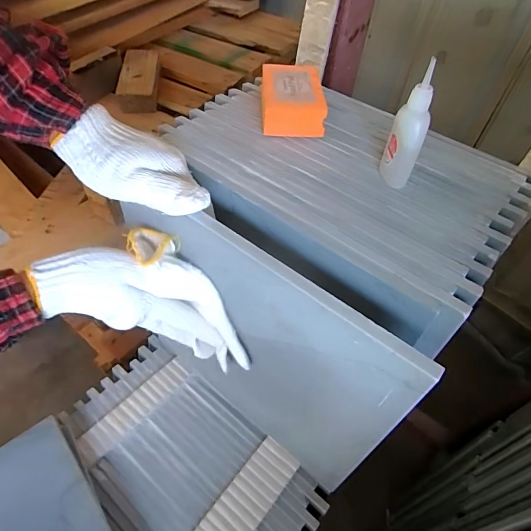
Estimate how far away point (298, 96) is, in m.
0.372
